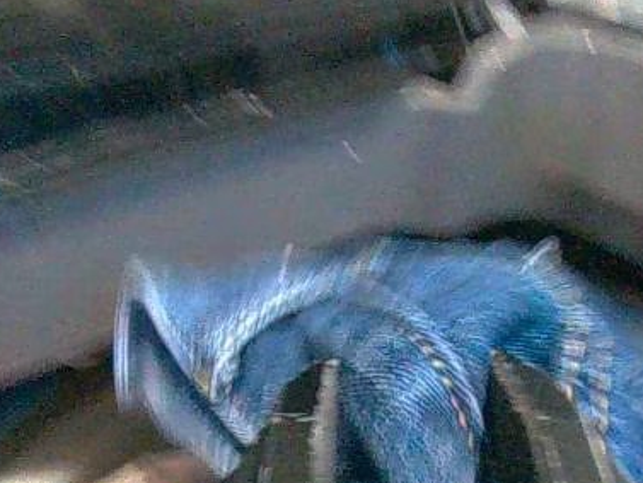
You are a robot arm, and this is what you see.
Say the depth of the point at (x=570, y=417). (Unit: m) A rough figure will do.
It's roughly 0.09 meters from the lens.
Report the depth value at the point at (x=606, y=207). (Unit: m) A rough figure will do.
Looks like 0.33 meters.
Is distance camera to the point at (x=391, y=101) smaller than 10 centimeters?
no
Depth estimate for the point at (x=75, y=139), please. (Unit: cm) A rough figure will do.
22 centimeters, roughly.
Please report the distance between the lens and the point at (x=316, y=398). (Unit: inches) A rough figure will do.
Maybe 4 inches.
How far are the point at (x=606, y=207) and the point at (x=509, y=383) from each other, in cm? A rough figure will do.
It's about 26 centimeters.
